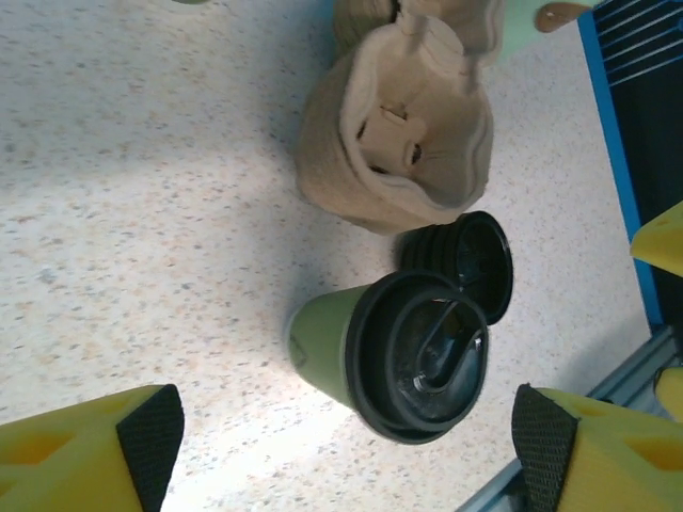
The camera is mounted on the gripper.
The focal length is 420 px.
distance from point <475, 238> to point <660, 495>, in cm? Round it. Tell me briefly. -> The real-world distance between point <475, 238> and point <660, 495> is approximately 30 centimetres.
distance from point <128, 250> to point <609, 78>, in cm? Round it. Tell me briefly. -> The real-world distance between point <128, 250> and point <609, 78> is approximately 67 centimetres.
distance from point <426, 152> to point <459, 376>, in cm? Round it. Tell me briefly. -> The real-world distance between point <426, 152> and point <459, 376> is approximately 15 centimetres.
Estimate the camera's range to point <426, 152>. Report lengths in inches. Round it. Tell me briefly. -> The distance from the camera to point <426, 152> is 11 inches.
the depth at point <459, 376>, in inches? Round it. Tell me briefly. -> In camera coordinates, point <459, 376> has a depth of 8 inches.
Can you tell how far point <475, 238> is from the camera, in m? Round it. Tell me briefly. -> Relative to the camera, point <475, 238> sits at a depth of 0.34 metres.
